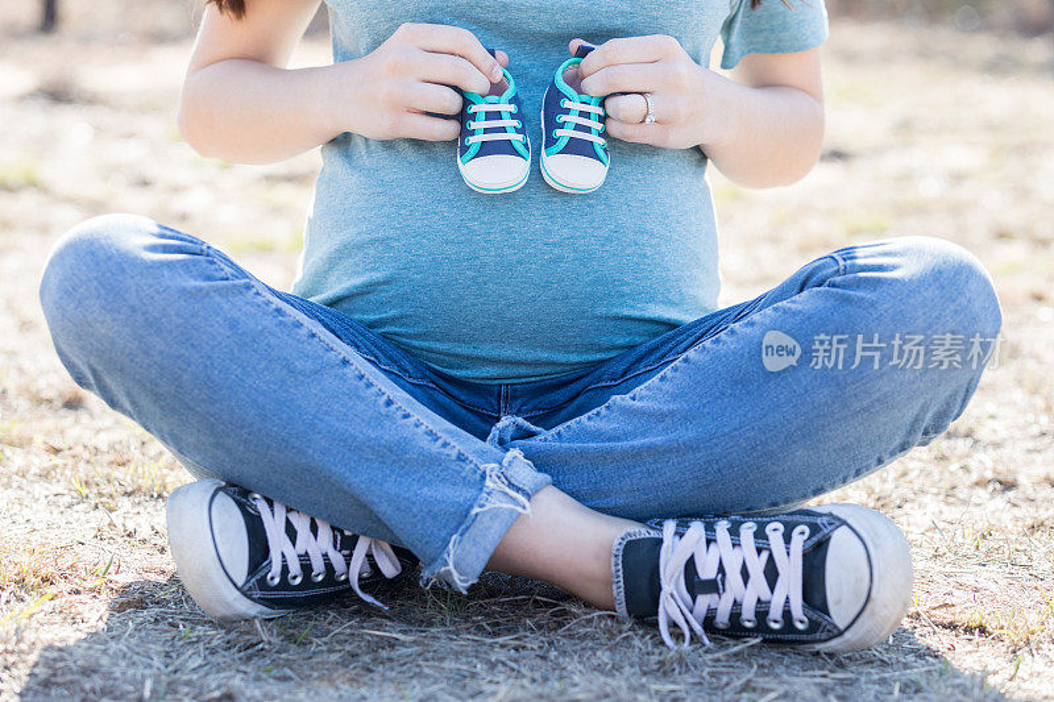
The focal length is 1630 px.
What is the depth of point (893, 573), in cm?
119.9
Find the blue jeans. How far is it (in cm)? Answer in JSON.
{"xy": [522, 439], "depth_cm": 132.9}
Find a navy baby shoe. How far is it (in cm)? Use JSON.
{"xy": [572, 132], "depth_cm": 131.7}
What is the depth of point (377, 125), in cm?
135.1
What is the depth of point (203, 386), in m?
1.22
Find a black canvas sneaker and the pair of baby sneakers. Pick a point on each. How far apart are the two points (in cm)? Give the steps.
Black canvas sneaker: at (770, 576), depth ≈ 122.4 cm
Pair of baby sneakers: at (513, 146), depth ≈ 131.0 cm
Gap in the image plane ≈ 38.5 cm
Depth gap = 131.0 − 122.4 = 8.6 cm
Total distance = √(gap in the image plane² + depth gap²) = √(38.5² + 8.6²) = 39.4 cm
